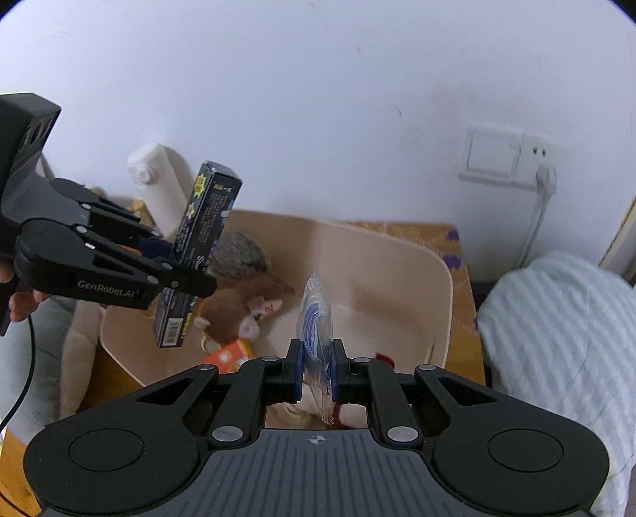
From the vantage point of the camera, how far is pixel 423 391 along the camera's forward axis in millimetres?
80

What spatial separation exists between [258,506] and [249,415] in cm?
2.8

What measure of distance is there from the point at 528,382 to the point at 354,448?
13.15 inches

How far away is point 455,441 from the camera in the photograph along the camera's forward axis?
5.2cm

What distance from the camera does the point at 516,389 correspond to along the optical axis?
11.05 inches

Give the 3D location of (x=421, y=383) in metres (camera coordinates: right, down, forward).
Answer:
(0.028, 0.031, 0.082)

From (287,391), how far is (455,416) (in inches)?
2.07

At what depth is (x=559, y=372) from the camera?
0.26 m

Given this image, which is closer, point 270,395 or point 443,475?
point 443,475

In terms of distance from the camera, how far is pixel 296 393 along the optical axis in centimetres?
9.1

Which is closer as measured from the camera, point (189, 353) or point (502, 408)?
point (502, 408)

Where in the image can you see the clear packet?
(316, 318)

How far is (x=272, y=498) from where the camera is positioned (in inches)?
1.55

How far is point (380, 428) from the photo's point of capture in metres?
0.06

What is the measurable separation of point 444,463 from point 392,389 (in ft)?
0.10

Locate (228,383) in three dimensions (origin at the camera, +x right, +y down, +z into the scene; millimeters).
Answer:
(-30, 32, 83)

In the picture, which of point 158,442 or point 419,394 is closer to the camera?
point 158,442

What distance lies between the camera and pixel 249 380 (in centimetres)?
8.1
